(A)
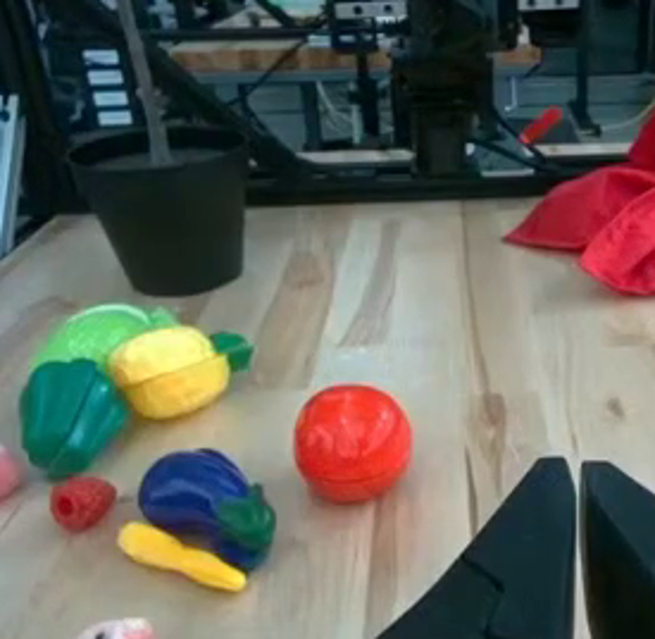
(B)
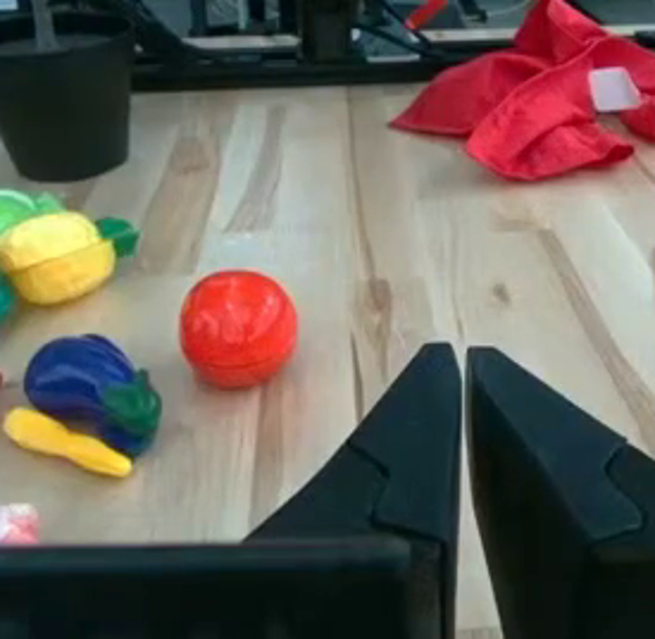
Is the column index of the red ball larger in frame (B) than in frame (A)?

No.

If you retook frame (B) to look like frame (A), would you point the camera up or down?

Up.

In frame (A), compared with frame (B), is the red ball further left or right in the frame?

Right.

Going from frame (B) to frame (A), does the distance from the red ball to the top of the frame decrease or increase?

Increase.

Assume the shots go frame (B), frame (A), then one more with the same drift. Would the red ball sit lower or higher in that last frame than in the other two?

Lower.

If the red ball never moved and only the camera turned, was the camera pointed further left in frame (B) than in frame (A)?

No.

